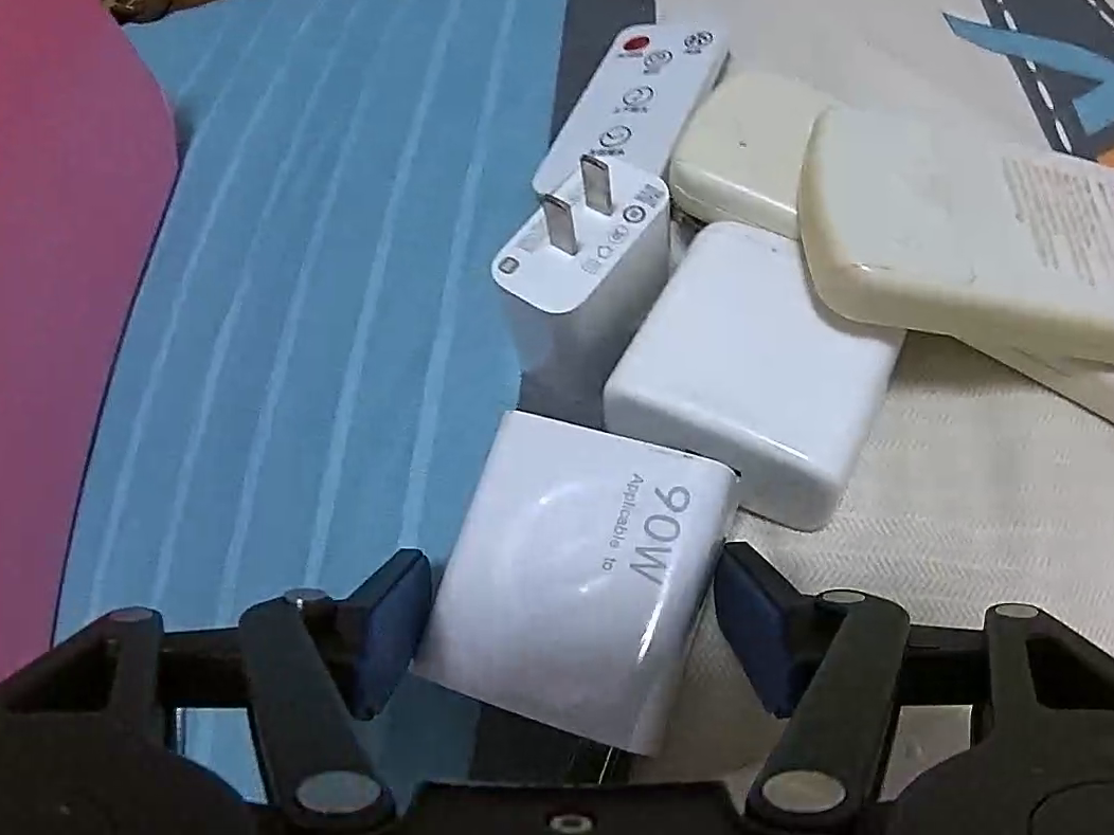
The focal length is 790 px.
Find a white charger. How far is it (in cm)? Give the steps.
Position in the image: (581, 562)
Endpoints: (531, 718), (623, 438)
Apparent span = sqrt((623 - 531)**2 + (718 - 438)**2) = 295 px
Actual span ~ 4.9 cm
Distance = focal length * actual span / apparent span = 790 * 4.9 / 295 = 13.1 cm
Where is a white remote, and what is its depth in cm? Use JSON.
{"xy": [652, 75], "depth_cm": 21.5}
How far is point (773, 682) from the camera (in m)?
0.097
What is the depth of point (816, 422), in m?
0.149
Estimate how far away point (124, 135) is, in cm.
21.8
